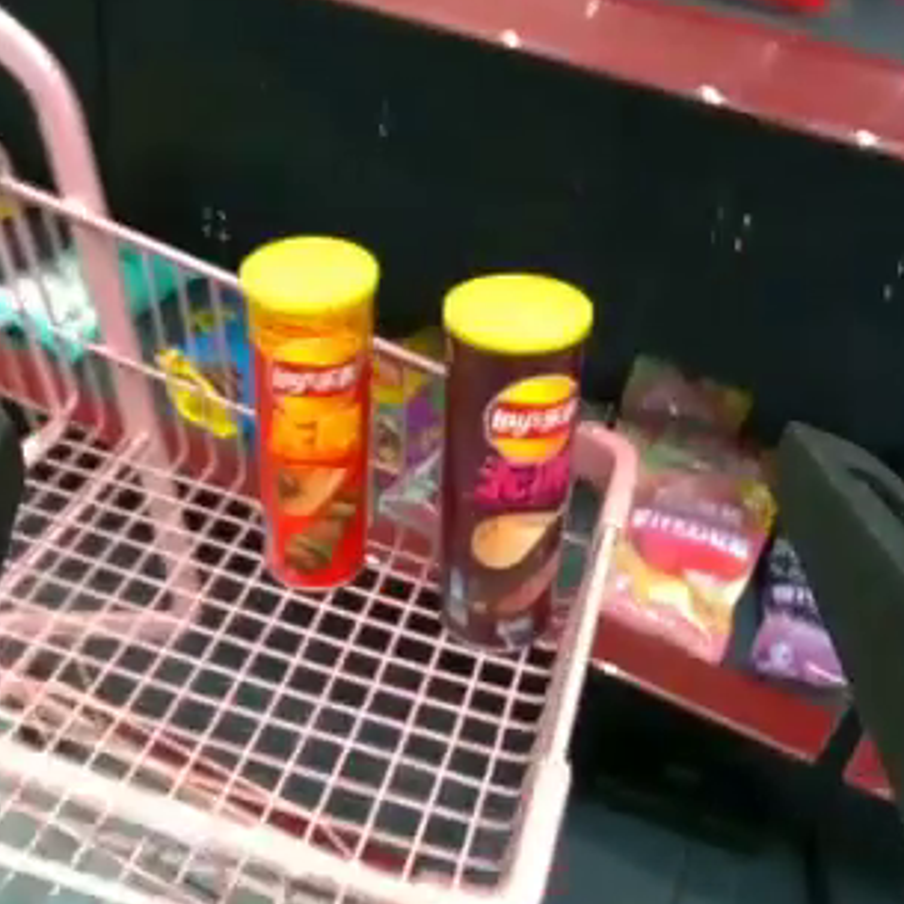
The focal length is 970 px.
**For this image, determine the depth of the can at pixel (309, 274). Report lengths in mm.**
495

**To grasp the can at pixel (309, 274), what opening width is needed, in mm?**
62

